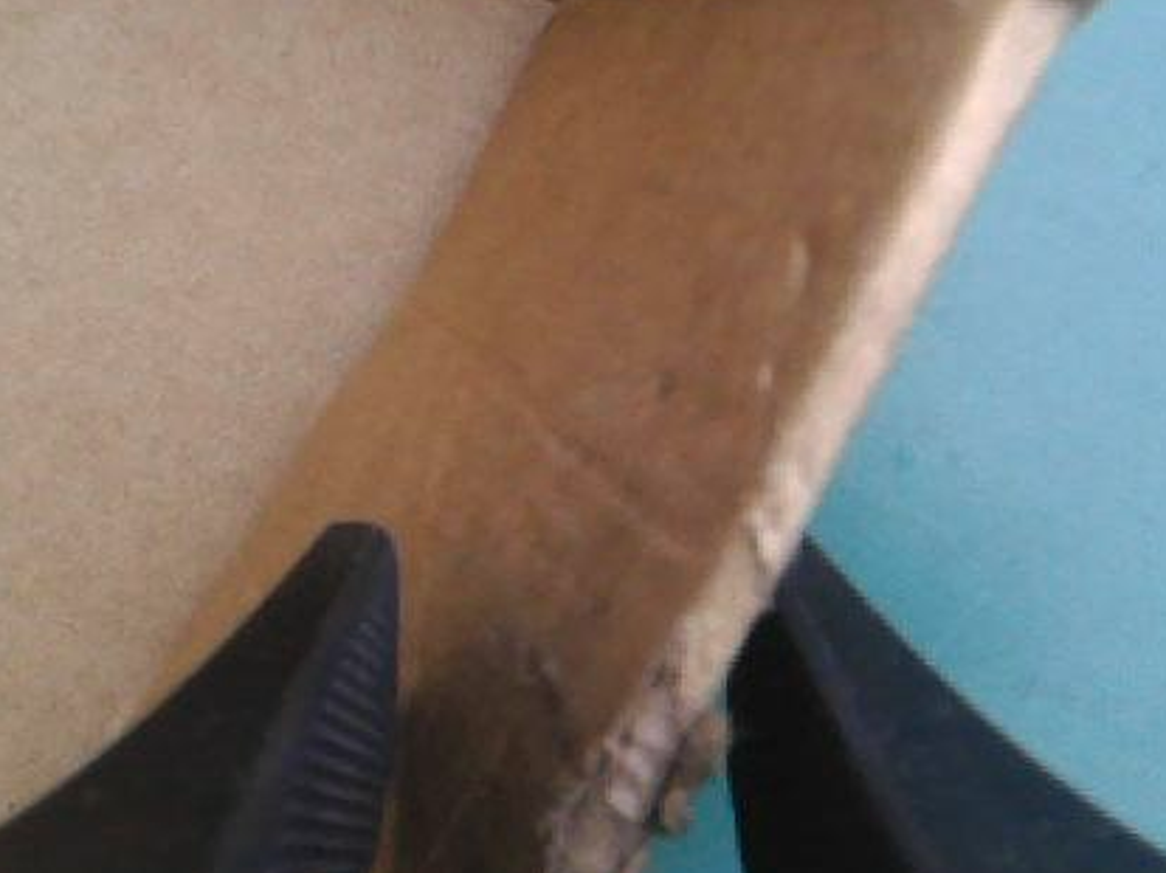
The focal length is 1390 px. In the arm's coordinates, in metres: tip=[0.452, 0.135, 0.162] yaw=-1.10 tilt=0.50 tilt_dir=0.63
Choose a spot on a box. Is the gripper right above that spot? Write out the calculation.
Box: at (254, 99)
Where the gripper would land: (564, 626)
Gap right in the image ~ -0.050 m
Gap up in the image ~ 0.063 m
Image right, in the arm's axes = (cos(yaw), sin(yaw)) = (cos(-1.10), sin(-1.10)) = (0.454, -0.891)
Image up, in the arm's axes = (-sin(yaw), cos(yaw)) = (0.891, 0.454)
Move = gap right * image right + gap up * image up = -0.050 * (0.454, -0.891) + 0.063 * (0.891, 0.454) = (0.033, 0.073) m
Goal = tip + move = (0.452, 0.135) + (0.033, 0.073) = (0.485, 0.208) m
Distance to move = sqrt(0.033**2 + 0.073**2) = 0.080 m
Lined up (within 0.02 m)? 0.080 >= 0.02, so no
